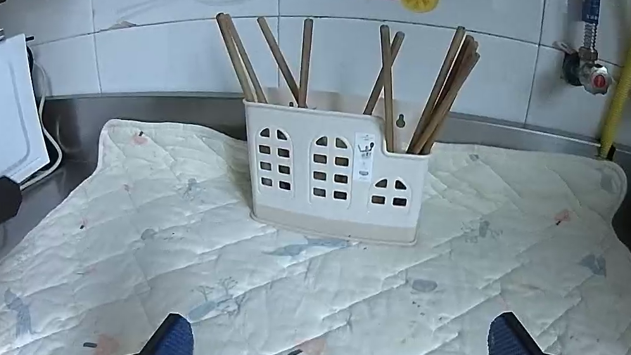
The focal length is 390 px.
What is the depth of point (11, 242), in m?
0.402
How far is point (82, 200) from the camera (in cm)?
47.5
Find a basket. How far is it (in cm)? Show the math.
Position in the image: (323, 170)
Edges: (250, 164), (424, 184)
Apparent span = √((424 - 250)² + (184 - 164)²) = 175 px
True span ≈ 18.7 cm
Distance from the camera = focal length · true span / apparent span = 390 · 18.7 / 175 = 41.7 cm
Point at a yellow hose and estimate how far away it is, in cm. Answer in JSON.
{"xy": [615, 123], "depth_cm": 41.5}
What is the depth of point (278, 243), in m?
0.416
